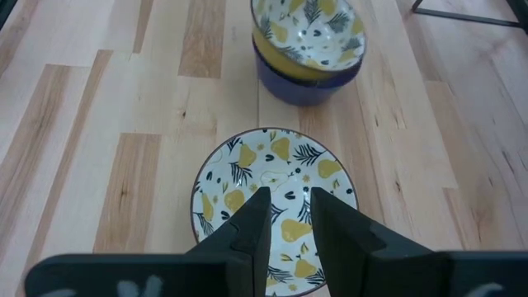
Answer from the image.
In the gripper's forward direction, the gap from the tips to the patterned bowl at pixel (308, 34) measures 21 cm.
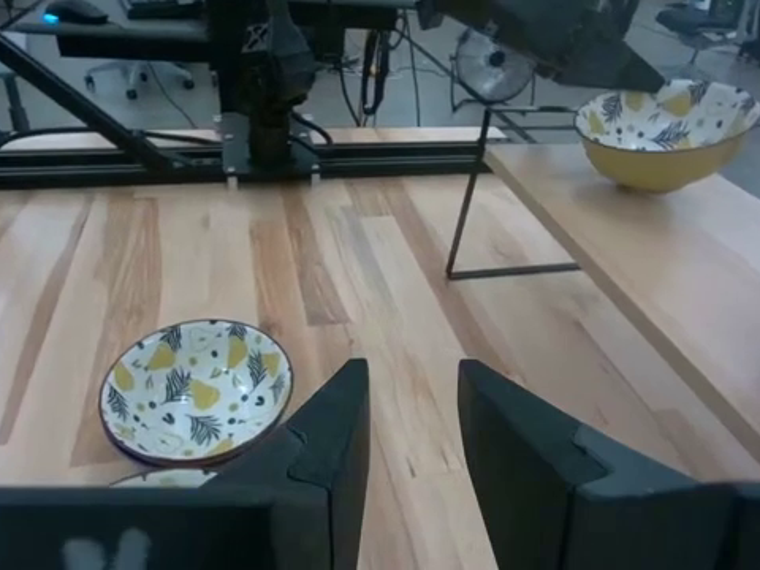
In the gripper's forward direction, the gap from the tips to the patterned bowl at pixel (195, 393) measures 23 cm.
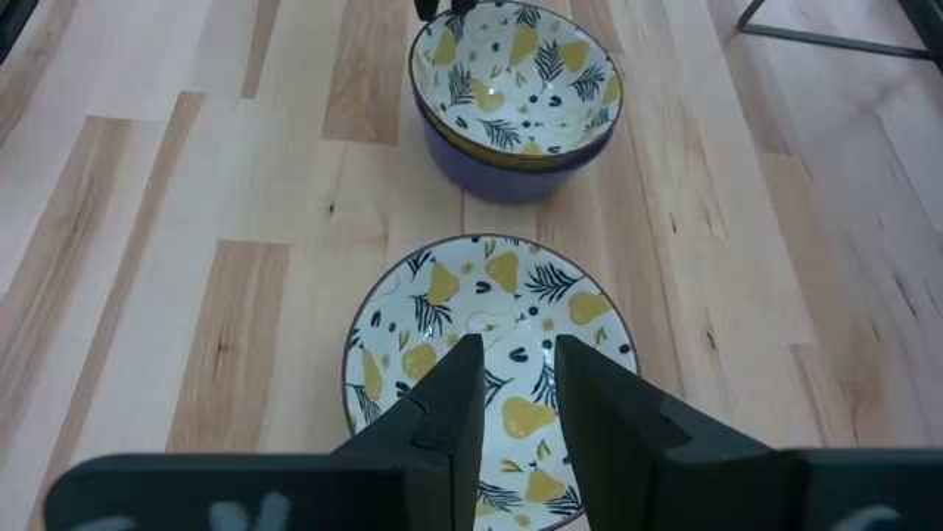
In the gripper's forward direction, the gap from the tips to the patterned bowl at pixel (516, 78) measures 23 cm.
